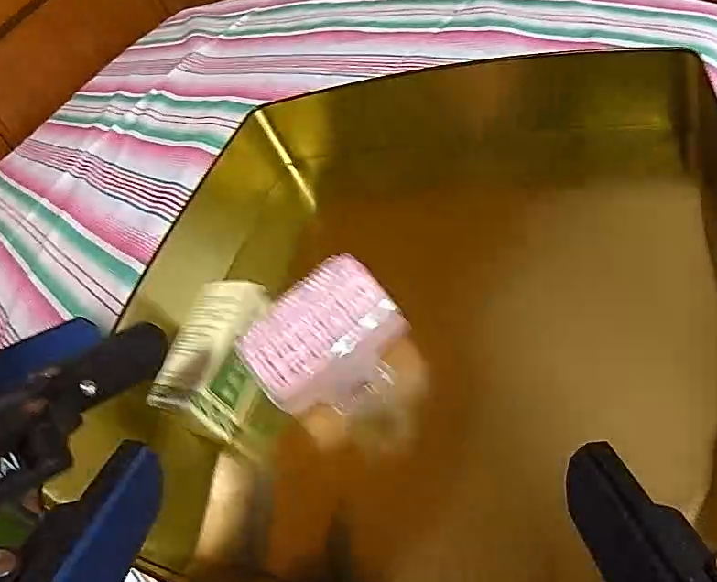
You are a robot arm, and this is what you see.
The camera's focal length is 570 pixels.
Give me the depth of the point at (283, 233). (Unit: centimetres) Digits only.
34.2

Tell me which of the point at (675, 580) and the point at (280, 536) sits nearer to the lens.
point at (675, 580)

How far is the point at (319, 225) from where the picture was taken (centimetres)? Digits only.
33.4

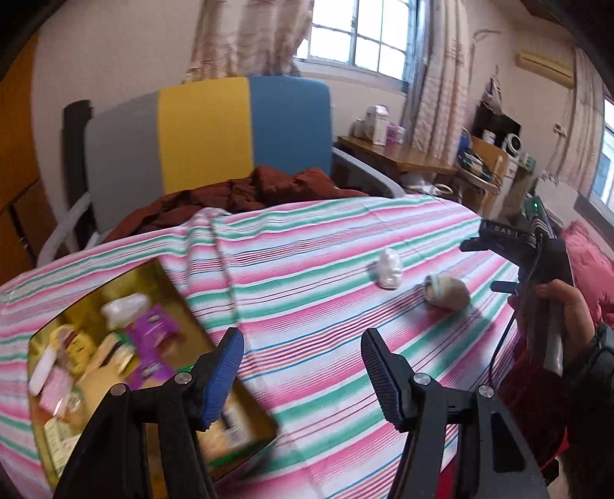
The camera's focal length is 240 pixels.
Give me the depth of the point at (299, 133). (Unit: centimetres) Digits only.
90.1

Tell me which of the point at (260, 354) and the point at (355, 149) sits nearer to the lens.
point at (260, 354)

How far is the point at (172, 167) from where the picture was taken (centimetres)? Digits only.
77.7

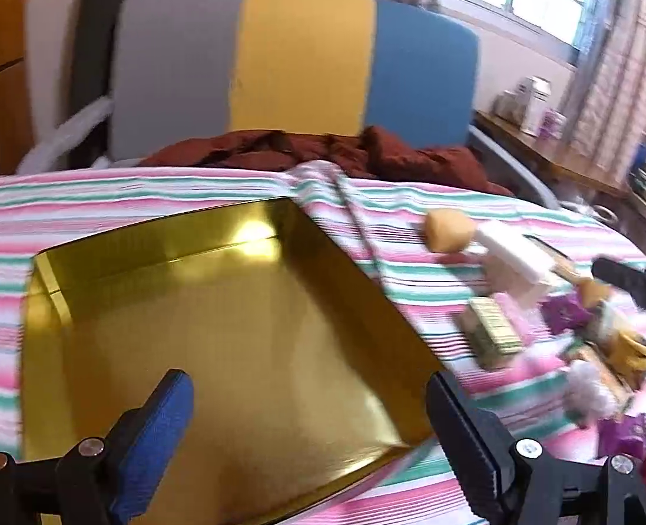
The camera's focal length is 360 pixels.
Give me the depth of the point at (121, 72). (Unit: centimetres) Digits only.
83.4

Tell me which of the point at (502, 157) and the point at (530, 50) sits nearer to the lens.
point at (502, 157)

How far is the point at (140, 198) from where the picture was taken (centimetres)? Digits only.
44.1

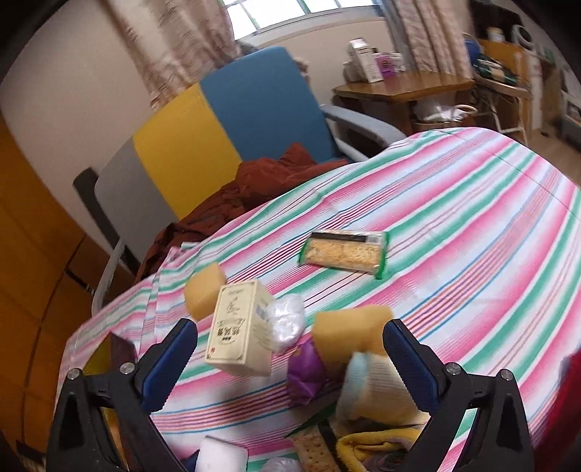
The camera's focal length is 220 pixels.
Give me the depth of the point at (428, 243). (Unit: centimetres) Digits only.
22.9

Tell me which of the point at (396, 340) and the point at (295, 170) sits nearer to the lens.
point at (396, 340)

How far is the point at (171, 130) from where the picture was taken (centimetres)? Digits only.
71.0

